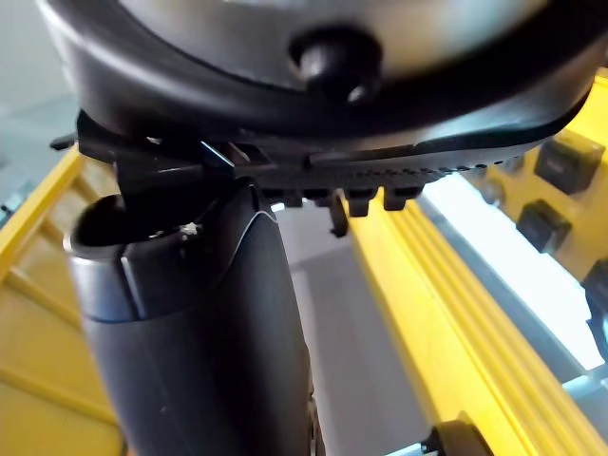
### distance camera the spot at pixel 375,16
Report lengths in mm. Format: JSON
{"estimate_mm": 45}

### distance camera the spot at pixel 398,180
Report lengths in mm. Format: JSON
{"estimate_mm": 81}

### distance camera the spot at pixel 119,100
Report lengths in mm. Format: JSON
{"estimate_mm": 53}

